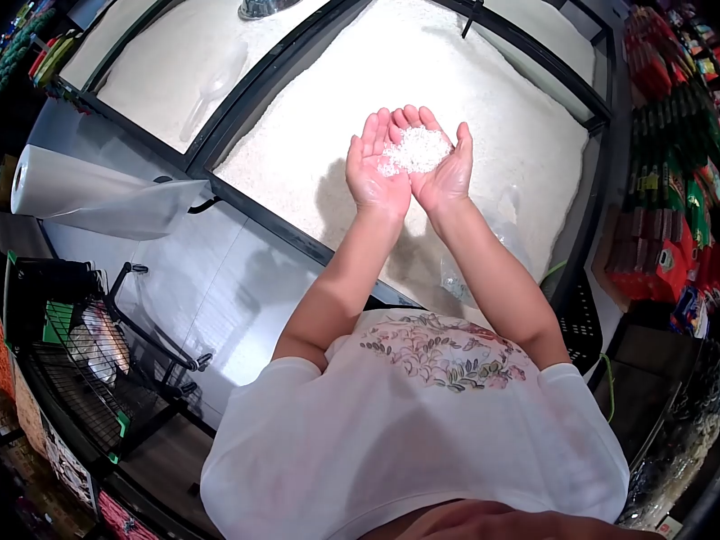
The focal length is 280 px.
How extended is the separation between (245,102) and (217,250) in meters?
0.99

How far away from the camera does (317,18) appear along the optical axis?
1.417 feet

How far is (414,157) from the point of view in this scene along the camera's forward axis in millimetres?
312

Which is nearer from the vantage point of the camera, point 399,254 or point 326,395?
point 326,395

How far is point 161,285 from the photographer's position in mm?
1257

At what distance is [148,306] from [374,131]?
1.60 meters

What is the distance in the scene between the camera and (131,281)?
123.2 cm

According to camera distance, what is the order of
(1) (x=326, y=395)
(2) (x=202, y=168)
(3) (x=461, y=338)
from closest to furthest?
(1) (x=326, y=395) → (3) (x=461, y=338) → (2) (x=202, y=168)

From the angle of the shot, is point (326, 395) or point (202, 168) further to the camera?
point (202, 168)

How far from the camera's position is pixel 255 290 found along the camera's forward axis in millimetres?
1264

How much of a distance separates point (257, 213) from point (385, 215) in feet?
0.84

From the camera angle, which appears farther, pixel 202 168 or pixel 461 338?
pixel 202 168

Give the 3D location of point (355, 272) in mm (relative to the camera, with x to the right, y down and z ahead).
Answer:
(-5, 3, 318)

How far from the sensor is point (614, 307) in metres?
1.27

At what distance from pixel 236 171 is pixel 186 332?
1.15m

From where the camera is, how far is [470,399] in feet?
0.65

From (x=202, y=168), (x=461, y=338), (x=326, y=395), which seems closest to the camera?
(x=326, y=395)

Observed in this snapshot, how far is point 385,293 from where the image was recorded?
459 millimetres

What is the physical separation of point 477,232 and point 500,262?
0.04 m

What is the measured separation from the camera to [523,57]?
1.772 ft

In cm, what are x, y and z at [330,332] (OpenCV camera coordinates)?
(-3.6, 7.6, 33.1)

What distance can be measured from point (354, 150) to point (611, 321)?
6.735ft

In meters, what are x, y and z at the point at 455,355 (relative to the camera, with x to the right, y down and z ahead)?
(0.089, 0.081, 0.241)
